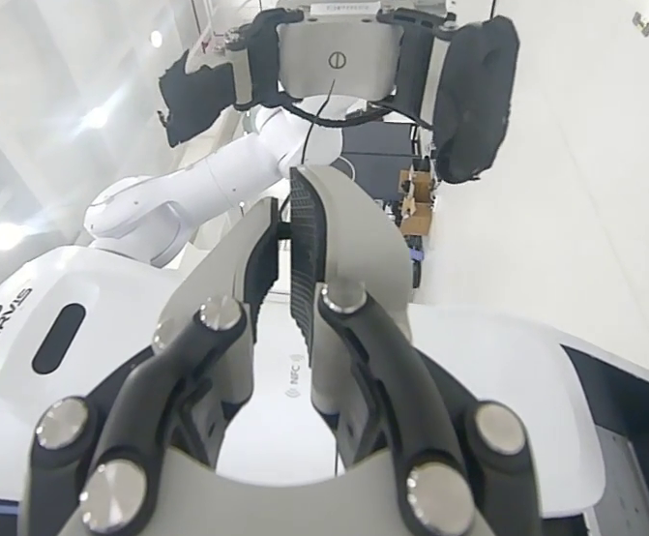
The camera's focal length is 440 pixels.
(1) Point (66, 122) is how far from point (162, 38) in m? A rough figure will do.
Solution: Just about 2.4 meters.
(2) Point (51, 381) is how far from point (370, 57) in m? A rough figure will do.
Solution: Just about 0.4 meters.
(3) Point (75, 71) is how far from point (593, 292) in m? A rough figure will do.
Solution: Just about 5.8 meters.
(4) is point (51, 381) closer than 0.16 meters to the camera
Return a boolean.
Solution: false
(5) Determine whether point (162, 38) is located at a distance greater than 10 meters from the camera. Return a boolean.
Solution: false
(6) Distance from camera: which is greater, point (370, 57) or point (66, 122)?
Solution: Point (66, 122) is the farther one.
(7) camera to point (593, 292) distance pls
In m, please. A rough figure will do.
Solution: The camera is 1.8 meters from point (593, 292).
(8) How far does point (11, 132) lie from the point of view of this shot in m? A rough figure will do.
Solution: I'd say 4.3 meters.
